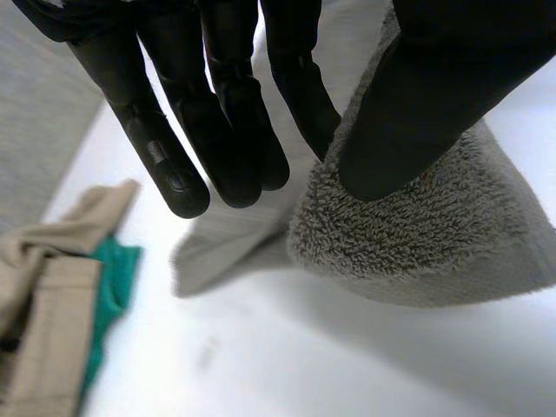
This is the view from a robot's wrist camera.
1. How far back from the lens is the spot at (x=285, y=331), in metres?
About 0.247 m.
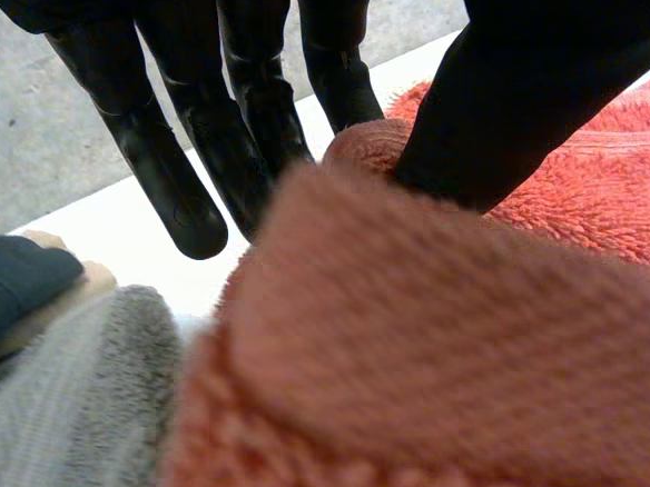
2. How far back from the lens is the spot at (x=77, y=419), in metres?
About 0.127 m.
